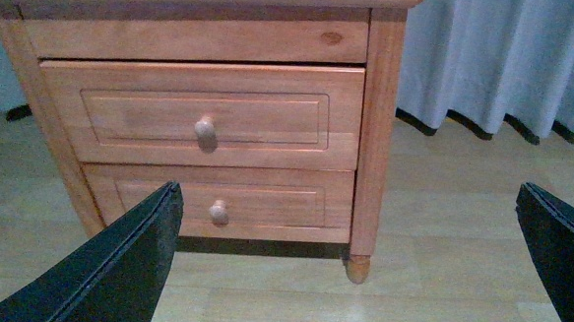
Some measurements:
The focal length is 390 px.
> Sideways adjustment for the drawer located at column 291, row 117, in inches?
left 1.5
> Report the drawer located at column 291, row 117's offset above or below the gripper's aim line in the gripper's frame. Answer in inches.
down 7.0
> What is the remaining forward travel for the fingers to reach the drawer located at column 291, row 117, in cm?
33.1
